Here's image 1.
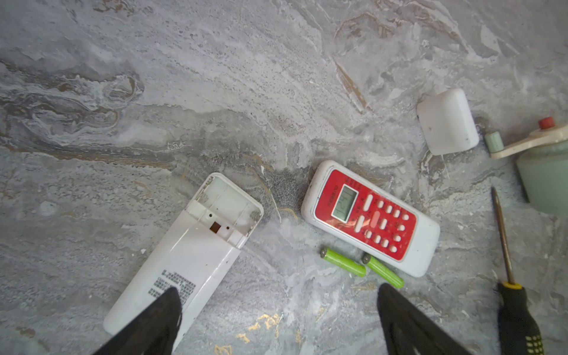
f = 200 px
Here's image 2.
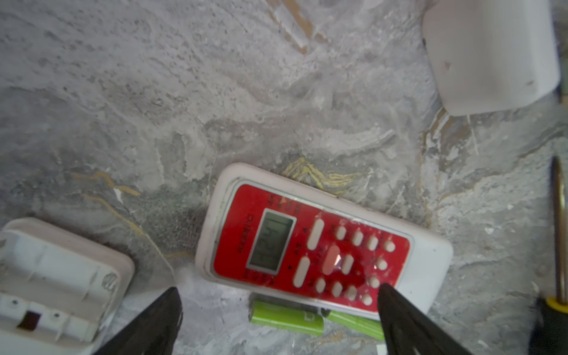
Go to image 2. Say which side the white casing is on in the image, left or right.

left

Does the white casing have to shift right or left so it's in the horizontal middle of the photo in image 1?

left

